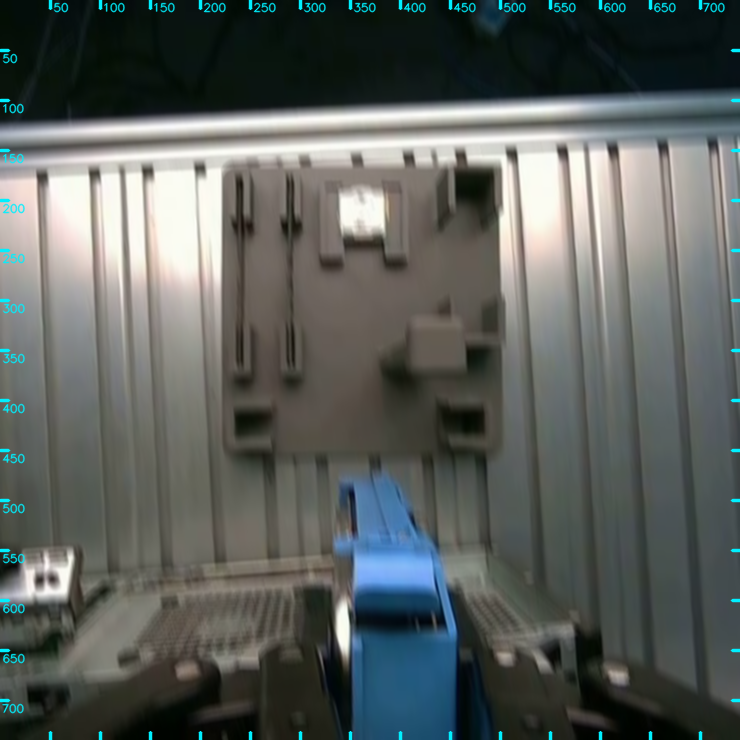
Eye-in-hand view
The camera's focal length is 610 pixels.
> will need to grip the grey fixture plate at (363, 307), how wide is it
around 20.0 cm
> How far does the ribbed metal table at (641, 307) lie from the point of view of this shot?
around 46.2 cm
